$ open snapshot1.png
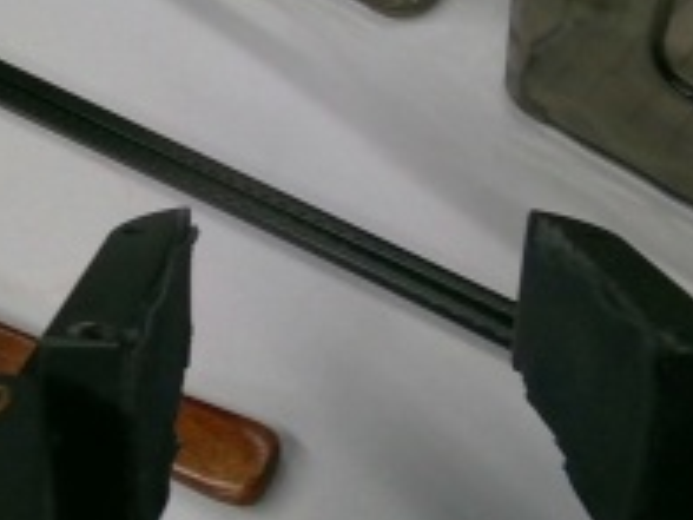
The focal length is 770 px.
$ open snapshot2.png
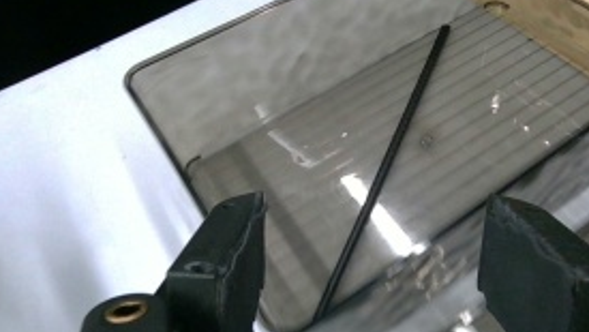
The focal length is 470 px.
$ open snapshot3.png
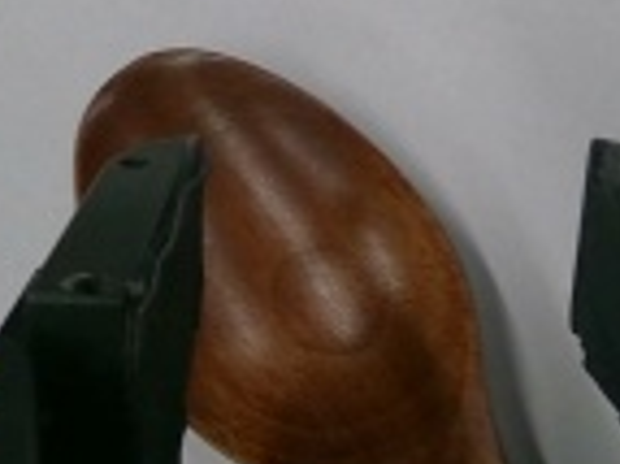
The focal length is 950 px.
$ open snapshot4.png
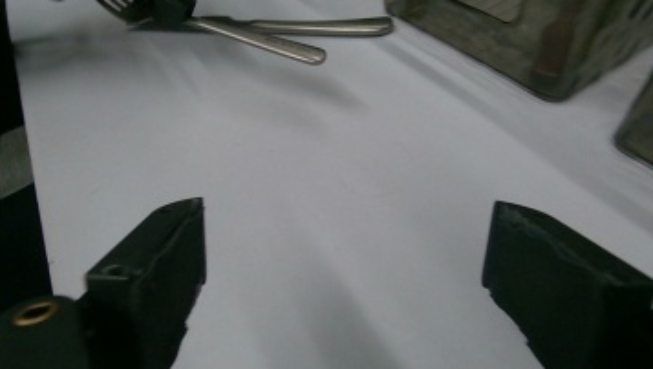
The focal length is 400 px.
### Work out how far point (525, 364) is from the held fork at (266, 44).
Roughly 20.8 cm in a straight line.

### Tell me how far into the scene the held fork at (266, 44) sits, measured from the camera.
The depth is 24.2 cm.

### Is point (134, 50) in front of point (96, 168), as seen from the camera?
No

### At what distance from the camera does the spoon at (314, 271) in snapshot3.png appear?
Close to 11.4 cm.

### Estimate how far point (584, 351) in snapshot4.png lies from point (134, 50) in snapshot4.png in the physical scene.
~35.3 cm

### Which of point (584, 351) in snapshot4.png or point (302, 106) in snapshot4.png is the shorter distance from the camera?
point (584, 351) in snapshot4.png

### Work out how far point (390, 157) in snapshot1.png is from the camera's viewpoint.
17.9 cm or so.

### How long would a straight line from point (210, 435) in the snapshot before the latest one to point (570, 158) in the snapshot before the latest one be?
Around 6.1 cm, point to point.

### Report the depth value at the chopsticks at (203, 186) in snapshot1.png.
Its depth is about 17.9 cm.

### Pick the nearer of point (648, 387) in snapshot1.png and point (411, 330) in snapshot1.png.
Pretty sure it's point (648, 387) in snapshot1.png.

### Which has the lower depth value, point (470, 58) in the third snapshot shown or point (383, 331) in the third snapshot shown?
Point (383, 331) in the third snapshot shown, I think.

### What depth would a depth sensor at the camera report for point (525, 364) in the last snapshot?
The depth is 14.1 cm.

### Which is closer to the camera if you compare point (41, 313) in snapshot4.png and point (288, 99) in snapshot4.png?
Point (41, 313) in snapshot4.png, by the look of it.

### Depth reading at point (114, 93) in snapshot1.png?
Around 19.9 cm.

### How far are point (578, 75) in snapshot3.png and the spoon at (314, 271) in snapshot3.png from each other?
~5.1 cm

